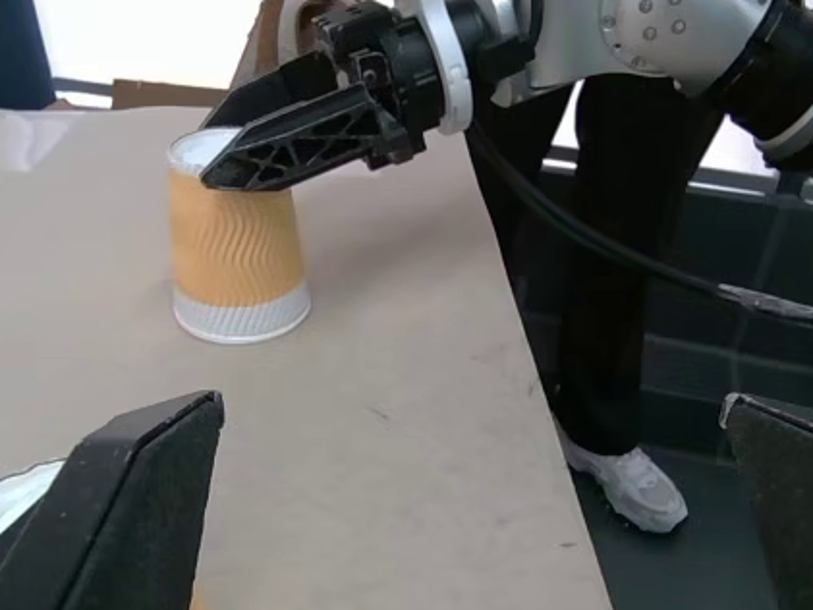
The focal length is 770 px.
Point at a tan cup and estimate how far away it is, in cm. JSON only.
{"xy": [238, 261], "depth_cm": 34.7}
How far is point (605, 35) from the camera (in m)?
0.332
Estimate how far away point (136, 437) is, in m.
0.080
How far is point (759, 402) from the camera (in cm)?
9.8
